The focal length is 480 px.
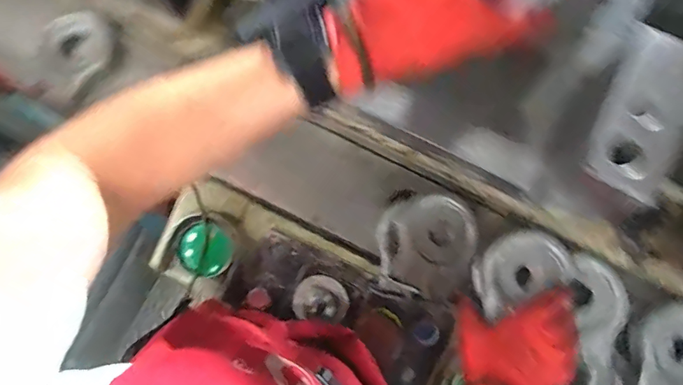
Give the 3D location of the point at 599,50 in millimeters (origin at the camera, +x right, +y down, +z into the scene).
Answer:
(246, -135, 455)

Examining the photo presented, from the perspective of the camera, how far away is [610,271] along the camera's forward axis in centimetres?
53.3

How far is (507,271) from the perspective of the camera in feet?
1.707

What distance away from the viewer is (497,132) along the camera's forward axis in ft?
1.575

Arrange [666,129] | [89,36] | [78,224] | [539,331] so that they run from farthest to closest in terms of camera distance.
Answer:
[89,36]
[539,331]
[666,129]
[78,224]

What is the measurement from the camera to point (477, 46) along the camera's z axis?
28.3 cm

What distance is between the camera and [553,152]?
47.8cm

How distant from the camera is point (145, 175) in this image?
311 mm

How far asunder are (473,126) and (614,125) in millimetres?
147

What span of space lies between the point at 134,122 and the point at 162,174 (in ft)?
0.131

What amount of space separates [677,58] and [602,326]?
0.292m

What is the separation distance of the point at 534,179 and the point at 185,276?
0.428m

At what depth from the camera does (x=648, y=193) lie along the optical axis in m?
0.353

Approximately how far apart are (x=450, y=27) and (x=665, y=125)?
8.33 inches

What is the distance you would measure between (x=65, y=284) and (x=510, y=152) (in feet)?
1.297

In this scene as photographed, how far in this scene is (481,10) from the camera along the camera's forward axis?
0.272 meters

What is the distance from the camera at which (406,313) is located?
55.6 centimetres

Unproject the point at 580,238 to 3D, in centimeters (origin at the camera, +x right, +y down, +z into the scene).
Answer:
(27.1, 5.2, 54.1)

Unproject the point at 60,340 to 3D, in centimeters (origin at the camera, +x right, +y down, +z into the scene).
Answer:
(-14.0, 7.4, 23.8)

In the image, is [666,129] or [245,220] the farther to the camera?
[245,220]

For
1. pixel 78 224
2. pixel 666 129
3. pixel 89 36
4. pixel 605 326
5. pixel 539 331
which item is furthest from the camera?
pixel 89 36

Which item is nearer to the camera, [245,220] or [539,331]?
[539,331]

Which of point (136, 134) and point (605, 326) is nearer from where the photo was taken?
point (136, 134)
